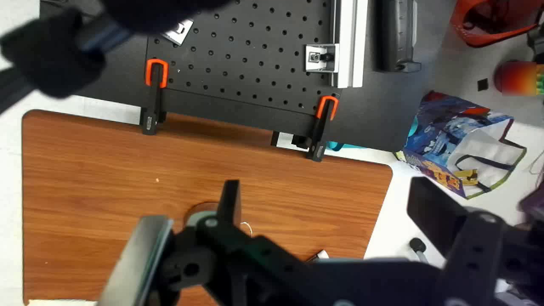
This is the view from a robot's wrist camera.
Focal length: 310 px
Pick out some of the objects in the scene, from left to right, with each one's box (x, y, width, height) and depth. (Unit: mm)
1. black perforated board: [60, 0, 396, 151], 532 mm
2. black orange clamp: [140, 59, 28, 76], 441 mm
3. black perforated board: [147, 0, 194, 114], 460 mm
4. silver metal bracket: [162, 20, 31, 25], 434 mm
5. black orange clamp: [292, 96, 47, 66], 504 mm
6. silver metal bracket: [305, 44, 34, 29], 471 mm
7. red plastic container: [450, 0, 94, 48], 1166 mm

